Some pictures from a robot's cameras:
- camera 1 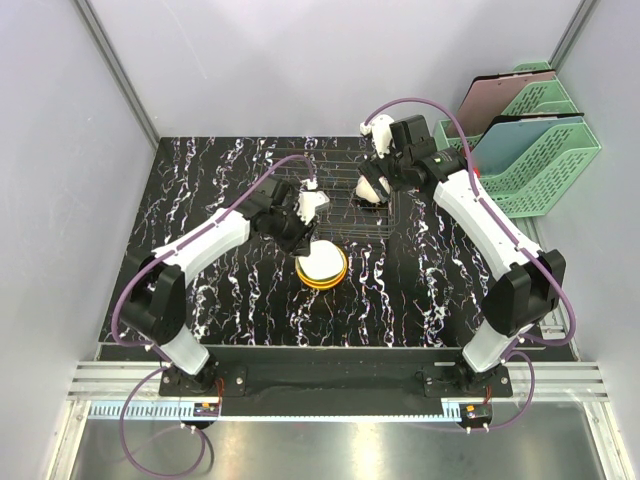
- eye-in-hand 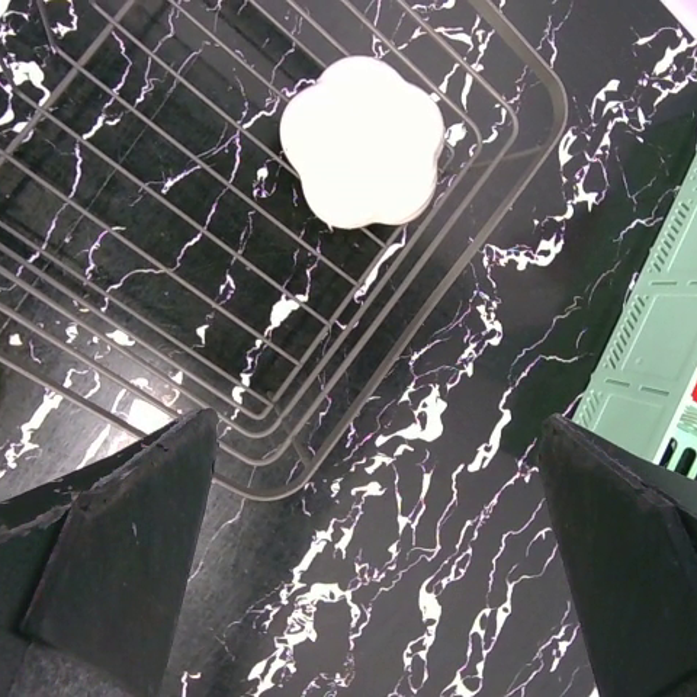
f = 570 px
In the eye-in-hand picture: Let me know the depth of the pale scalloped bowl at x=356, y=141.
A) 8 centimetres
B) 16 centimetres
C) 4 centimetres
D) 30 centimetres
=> D)
